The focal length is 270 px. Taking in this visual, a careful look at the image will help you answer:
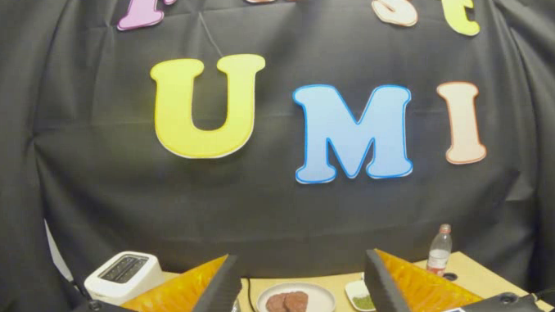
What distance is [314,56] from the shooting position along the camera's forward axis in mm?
730

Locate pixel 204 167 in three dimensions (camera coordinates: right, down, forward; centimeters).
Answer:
(-21.6, 4.0, 74.7)

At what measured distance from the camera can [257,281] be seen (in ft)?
2.51

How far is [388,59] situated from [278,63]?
355mm

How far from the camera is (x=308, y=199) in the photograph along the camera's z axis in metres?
0.77

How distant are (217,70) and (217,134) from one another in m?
0.22

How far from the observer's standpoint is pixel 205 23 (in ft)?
2.37

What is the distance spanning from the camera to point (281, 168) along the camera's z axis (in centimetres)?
75.5

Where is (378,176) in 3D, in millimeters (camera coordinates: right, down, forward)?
(309, 74, 758)

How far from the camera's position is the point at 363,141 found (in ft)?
2.44

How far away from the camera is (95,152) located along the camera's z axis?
2.361 ft

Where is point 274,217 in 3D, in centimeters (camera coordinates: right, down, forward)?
(-1.0, 21.1, 77.0)

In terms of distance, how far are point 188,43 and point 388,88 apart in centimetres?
64.8

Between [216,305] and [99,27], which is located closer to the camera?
[216,305]

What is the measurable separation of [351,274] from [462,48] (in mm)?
1018

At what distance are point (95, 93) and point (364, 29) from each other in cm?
93.5

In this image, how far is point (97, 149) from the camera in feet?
2.36

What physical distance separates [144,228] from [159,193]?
155mm

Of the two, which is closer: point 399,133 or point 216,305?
point 216,305

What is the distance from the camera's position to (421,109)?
0.74 m

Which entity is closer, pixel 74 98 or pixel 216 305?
pixel 216 305
